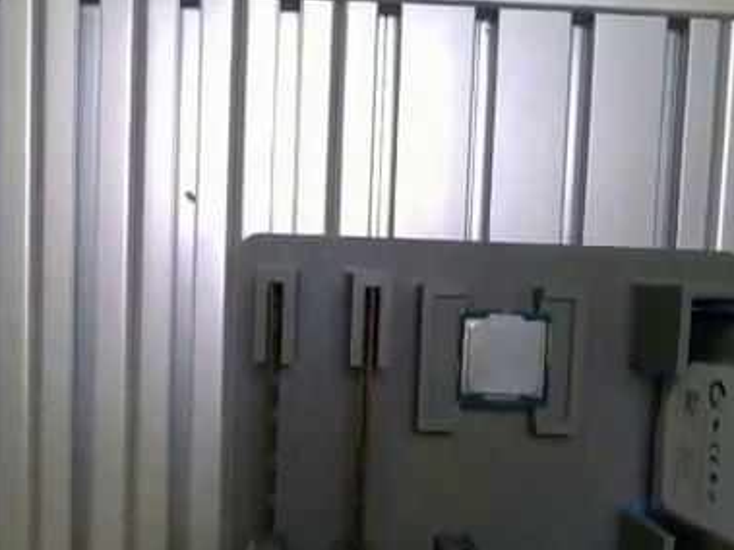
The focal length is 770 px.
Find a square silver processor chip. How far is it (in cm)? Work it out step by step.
Position in the image: (504, 359)
Edge pixels: (502, 404), (505, 312)
Span in the image = √((505 - 502)² + (404 - 312)²) = 92 px
Real span ≈ 3.6 cm
Distance = focal length × real span / span in the image = 770 × 3.6 / 92 = 30.1 cm
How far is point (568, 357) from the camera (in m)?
0.30
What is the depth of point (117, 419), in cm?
31.3
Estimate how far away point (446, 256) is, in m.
0.30
